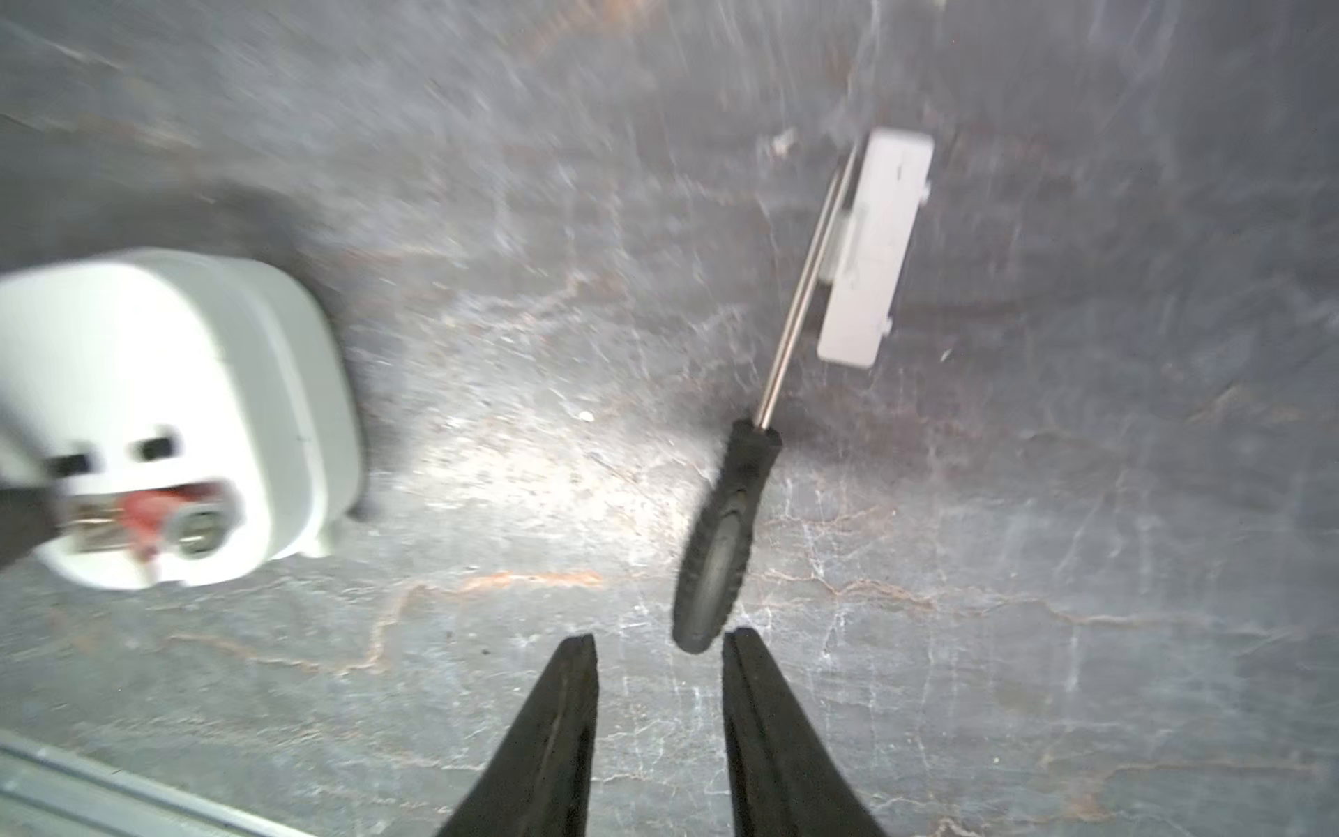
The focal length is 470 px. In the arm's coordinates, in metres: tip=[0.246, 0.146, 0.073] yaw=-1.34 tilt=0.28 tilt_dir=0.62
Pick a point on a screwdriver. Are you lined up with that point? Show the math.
Screwdriver: pixel (716, 535)
Where the gripper would land: (683, 525)
Offset right in the picture: about 0.011 m
Offset up in the picture: about 0.000 m
Picture right, in the arm's axes = (cos(yaw), sin(yaw)) = (cos(-1.34), sin(-1.34)) = (0.229, -0.973)
Picture up, in the arm's axes = (-sin(yaw), cos(yaw)) = (0.973, 0.229)
Move = offset right * picture right + offset up * picture up = 0.011 * (0.229, -0.973) + 0.000 * (0.973, 0.229) = (0.003, -0.011) m
New position = tip + move = (0.246, 0.146) + (0.003, -0.011) = (0.249, 0.135) m
Distance to move = sqrt(0.003^2 + (-0.011)^2) = 0.011 m
Lined up (within 0.02 m)? 0.011 < 0.02, so yes
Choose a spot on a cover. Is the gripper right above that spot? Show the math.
Cover: pixel (873, 245)
Where the gripper would land: (683, 525)
Offset right in the picture: about 0.053 m
Offset up in the picture: about 0.084 m
Picture right, in the arm's axes = (cos(yaw), sin(yaw)) = (cos(-1.34), sin(-1.34)) = (0.229, -0.973)
Picture up, in the arm's axes = (-sin(yaw), cos(yaw)) = (0.973, 0.229)
Move = offset right * picture right + offset up * picture up = 0.053 * (0.229, -0.973) + 0.084 * (0.973, 0.229) = (0.094, -0.032) m
New position = tip + move = (0.246, 0.146) + (0.094, -0.032) = (0.340, 0.114) m
Distance to move = sqrt(0.094^2 + (-0.032)^2) = 0.099 m
Lined up (within 0.02 m)? 0.099 >= 0.02, so no
